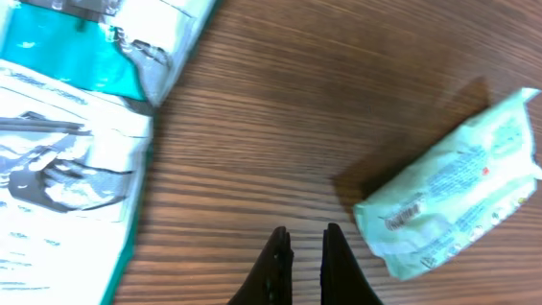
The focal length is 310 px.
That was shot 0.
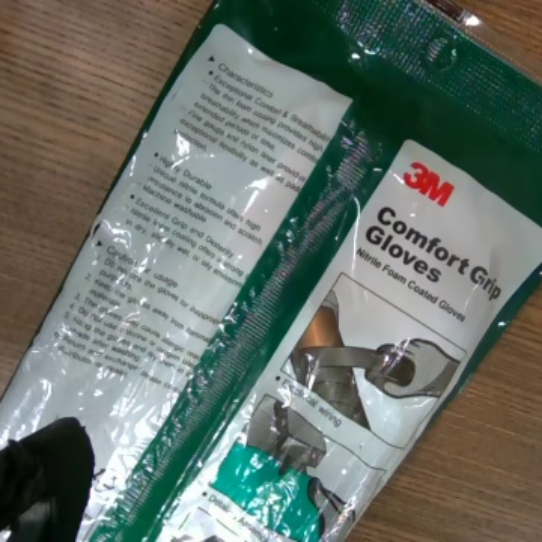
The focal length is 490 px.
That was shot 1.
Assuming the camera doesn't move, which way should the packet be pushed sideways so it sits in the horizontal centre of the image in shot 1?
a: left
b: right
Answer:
a
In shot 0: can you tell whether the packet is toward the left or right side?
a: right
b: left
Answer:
a
